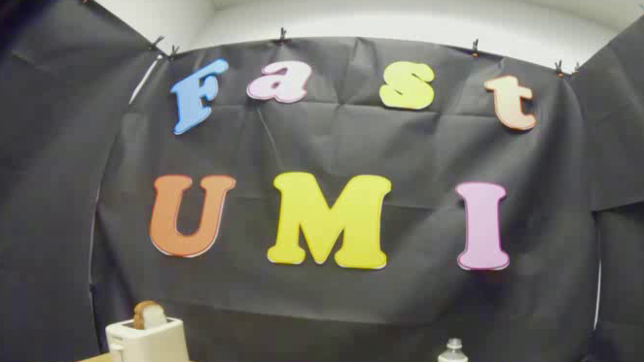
Which is farther out, point (455,292) or point (570,129)? Answer in a sentence. -> Out of point (455,292) and point (570,129), the one further from the camera is point (570,129).
Looking at this photo, what's the depth of point (275,48)? Tell me briefly. -> The distance between the lens and point (275,48) is 120.2 cm.
Find the distance between point (379,137) and the camera. Answer in a sentence. -> In this image, the depth of point (379,137) is roughly 99.3 cm.
What's the camera depth reading for point (520,293)? Tell me briefly. -> The photo places point (520,293) at a depth of 74.6 cm.
Is point (215,243) more than 200 cm from where the picture was taken? -> nope
